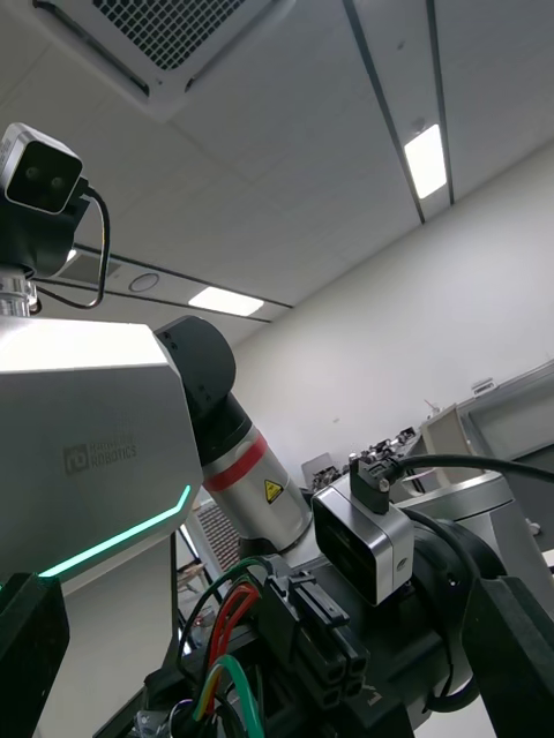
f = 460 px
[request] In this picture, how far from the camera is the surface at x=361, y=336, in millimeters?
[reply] About 5419 millimeters.
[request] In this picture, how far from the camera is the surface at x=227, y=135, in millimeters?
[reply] About 2706 millimeters.
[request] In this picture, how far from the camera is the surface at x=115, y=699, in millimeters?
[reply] About 269 millimeters.
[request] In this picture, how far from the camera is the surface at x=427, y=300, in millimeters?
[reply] About 5022 millimeters.
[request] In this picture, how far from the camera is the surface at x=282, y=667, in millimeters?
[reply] About 212 millimeters.
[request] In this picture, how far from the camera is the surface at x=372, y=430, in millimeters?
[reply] About 5247 millimeters.
